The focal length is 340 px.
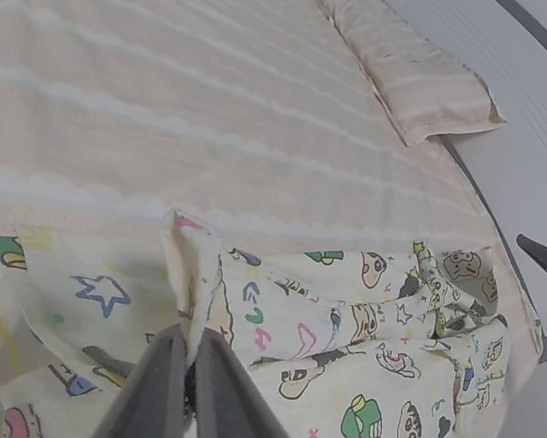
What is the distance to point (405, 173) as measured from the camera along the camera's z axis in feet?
1.92

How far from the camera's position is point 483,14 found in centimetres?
90.8

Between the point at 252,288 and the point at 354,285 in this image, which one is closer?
the point at 252,288

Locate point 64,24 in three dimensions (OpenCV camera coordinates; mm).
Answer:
(-160, -151, 204)

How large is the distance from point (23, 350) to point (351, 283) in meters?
0.25

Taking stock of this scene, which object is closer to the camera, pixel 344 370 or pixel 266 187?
pixel 344 370

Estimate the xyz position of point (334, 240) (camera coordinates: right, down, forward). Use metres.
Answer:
(0.058, 0.020, 0.328)

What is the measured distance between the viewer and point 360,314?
27.0cm

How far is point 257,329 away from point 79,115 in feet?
0.54

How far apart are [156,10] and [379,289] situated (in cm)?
36.4

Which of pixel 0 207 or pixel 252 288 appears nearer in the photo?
pixel 0 207

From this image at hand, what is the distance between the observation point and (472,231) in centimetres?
75.5

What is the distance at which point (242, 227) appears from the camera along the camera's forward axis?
0.25 m

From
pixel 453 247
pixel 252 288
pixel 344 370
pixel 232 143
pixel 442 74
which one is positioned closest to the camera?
pixel 252 288

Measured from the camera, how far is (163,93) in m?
0.25

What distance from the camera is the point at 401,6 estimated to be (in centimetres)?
109.2

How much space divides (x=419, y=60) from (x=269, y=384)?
0.90m

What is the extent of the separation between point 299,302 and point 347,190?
220mm

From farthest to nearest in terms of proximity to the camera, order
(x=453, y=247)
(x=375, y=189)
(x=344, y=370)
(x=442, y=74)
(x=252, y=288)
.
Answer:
(x=442, y=74), (x=453, y=247), (x=375, y=189), (x=344, y=370), (x=252, y=288)

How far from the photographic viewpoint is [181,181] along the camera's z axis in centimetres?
22.5

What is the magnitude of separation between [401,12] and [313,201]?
3.699ft

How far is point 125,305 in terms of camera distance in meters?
0.14

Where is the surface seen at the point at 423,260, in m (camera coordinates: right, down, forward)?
(0.185, 0.054, 0.421)
